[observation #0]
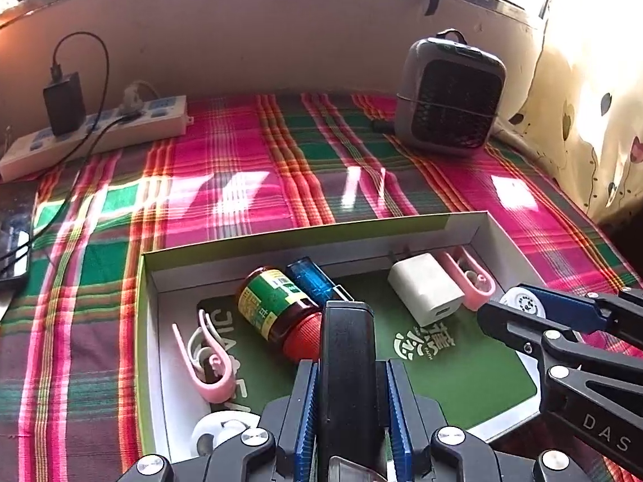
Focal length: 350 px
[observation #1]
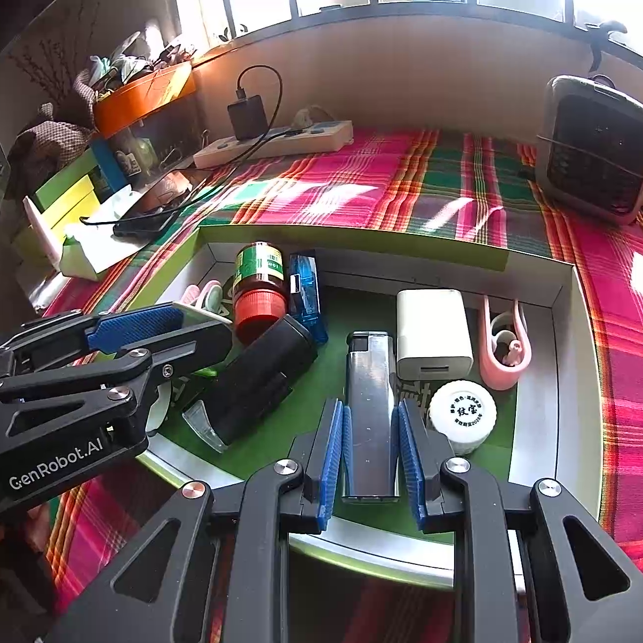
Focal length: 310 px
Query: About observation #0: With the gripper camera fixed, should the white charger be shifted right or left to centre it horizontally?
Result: Left.
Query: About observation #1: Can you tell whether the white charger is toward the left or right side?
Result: Right.
